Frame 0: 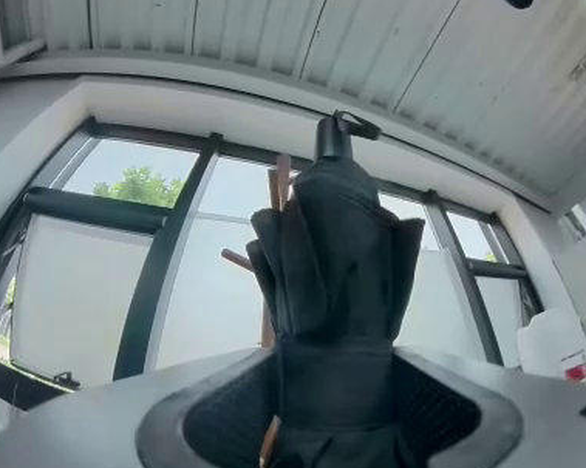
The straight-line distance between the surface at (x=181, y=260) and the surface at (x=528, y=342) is 4.7 ft.
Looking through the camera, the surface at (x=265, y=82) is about 4.0 ft away.
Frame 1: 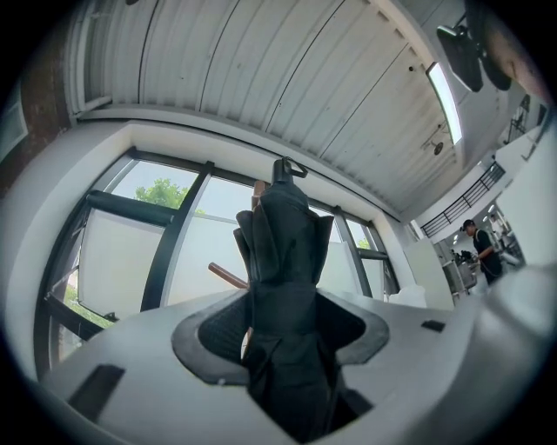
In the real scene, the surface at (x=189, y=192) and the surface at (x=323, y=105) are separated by 4.7 ft, point to point.
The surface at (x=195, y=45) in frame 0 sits 3.9 ft from the camera.
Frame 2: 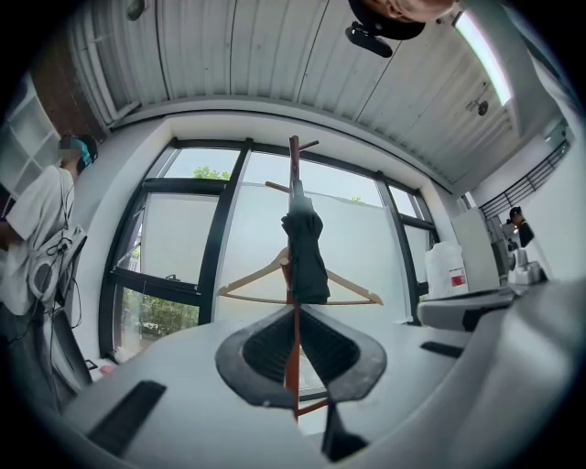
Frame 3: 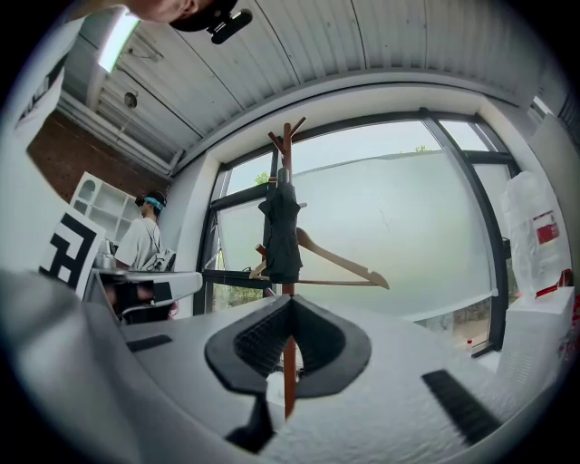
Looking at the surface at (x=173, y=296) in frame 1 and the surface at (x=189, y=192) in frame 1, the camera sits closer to the surface at (x=173, y=296) in frame 1.
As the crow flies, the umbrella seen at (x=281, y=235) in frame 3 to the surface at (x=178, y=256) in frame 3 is 4.5 ft.
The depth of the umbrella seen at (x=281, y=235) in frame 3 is 0.9 ft.
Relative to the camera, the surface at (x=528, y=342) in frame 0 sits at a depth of 1.8 ft.
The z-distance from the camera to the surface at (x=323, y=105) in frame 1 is 3.3 ft.
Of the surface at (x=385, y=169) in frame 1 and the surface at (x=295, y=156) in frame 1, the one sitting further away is the surface at (x=385, y=169) in frame 1.
